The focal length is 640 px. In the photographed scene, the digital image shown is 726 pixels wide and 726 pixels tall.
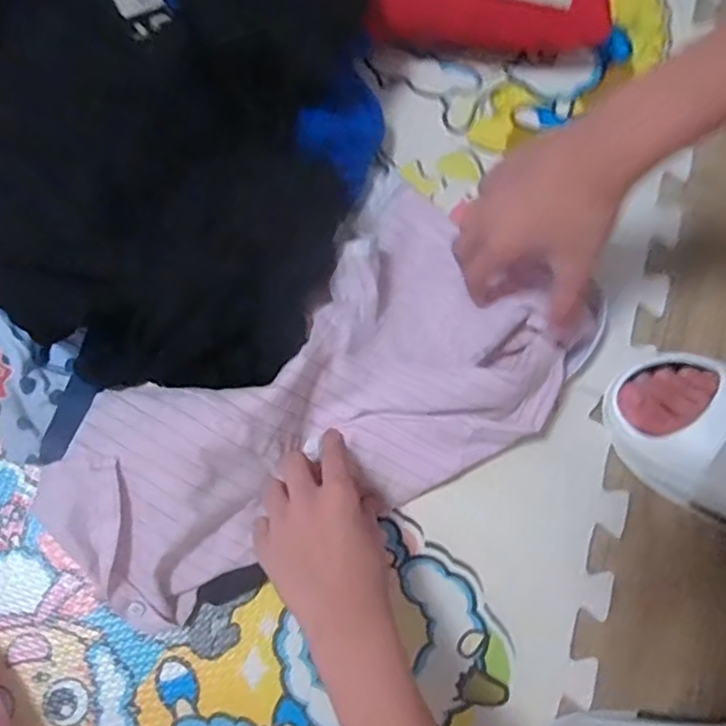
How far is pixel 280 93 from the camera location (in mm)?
520

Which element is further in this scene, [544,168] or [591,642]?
[591,642]

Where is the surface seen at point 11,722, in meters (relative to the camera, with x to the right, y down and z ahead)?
(-0.251, 0.256, 0.415)

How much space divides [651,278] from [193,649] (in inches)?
19.00

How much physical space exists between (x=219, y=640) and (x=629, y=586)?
12.38 inches

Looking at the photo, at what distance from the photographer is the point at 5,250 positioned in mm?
453

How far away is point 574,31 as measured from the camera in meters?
0.590

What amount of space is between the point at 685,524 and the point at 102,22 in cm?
56.7

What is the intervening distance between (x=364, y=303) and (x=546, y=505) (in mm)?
216

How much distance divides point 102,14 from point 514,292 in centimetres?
36.0

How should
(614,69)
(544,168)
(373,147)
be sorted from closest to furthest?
(544,168) < (373,147) < (614,69)

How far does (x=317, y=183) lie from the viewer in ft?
1.731

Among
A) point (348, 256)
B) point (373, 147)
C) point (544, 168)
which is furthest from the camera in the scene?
point (373, 147)

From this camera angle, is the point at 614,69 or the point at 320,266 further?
the point at 614,69

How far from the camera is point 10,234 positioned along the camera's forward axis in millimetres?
453

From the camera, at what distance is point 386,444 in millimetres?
481

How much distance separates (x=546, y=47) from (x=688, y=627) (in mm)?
499

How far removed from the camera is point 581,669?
46.5 centimetres

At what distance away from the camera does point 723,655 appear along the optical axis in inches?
18.45

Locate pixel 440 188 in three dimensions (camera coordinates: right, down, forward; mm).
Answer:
(66, -151, 579)

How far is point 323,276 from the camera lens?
1.724 ft

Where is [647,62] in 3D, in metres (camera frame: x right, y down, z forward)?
(0.259, -0.273, 0.632)

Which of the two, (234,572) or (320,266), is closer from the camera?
(234,572)
